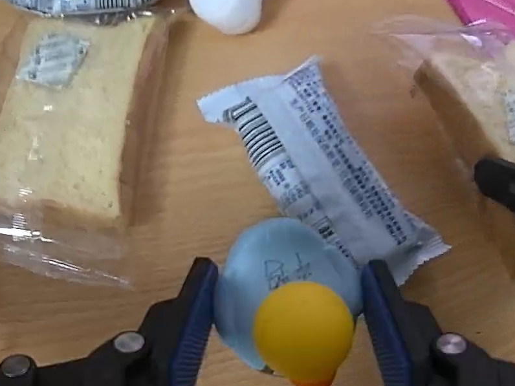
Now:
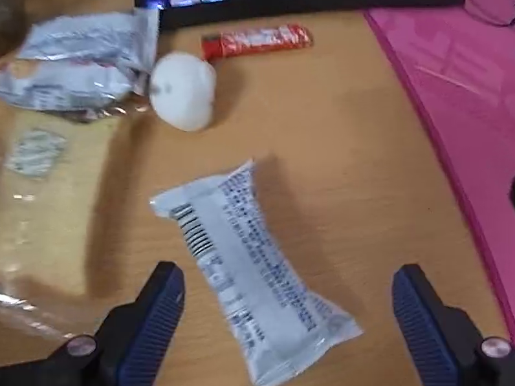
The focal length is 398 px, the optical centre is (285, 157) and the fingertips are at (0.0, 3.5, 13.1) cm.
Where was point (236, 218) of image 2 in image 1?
[309, 114]
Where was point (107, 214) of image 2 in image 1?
[142, 127]
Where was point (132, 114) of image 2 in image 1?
[168, 16]
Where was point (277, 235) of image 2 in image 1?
[355, 134]
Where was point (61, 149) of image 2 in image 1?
[85, 53]
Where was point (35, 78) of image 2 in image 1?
out of view
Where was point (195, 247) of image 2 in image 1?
[258, 151]
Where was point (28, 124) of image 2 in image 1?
[44, 31]
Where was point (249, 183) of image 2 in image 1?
[319, 77]
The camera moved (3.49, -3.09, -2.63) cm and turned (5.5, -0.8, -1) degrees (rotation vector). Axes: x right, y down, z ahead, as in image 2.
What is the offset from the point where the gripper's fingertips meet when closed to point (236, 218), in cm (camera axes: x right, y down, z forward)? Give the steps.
Same point in image 1: (309, 114)
Lens distortion: small
Without the rotation = (309, 114) rotated by (-5.5, 0.8, 1) degrees = (315, 153)
Disparity in x = 315 − 236 = 79 px
Pixels from centre = 315 − 285 = 30 px
Depth = (focal length × move right − pixels from centre × move ahead) / disparity = (398 × 3.49 − 30 × (-2.63)) / 79 = (1389.02 − (-78.9)) / 79 = 1467.92 / 79 = 18.6 cm
Right of the camera = (x − centre x) × depth / focal length = (236 − 285) × 18.6 / 398 = -2.3 cm
Down from the camera = (y − centre y) × depth / focal length = (218 − 157) × 18.6 / 398 = 2.9 cm
Offset = (right, down, depth) − fingertips = (-2.3, 2.9, 18.6) − (0.0, 3.5, 13.1) = (-2.3, -0.6, 5.5) cm
Would closing now pinch that exact spot? no
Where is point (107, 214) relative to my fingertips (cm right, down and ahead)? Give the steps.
Same point in image 1: (142, 127)
Lens distortion: too large to triangulate
Estimated depth ≈ 20.1 cm
Right of the camera ≈ -9.8 cm
Down from the camera ≈ 3.2 cm
Offset = (right, down, depth) − fingertips = (-9.8, 3.2, 20.1) − (0.0, 3.5, 13.1) = (-9.8, -0.3, 7.0) cm
Would closing now pinch that exact spot? no
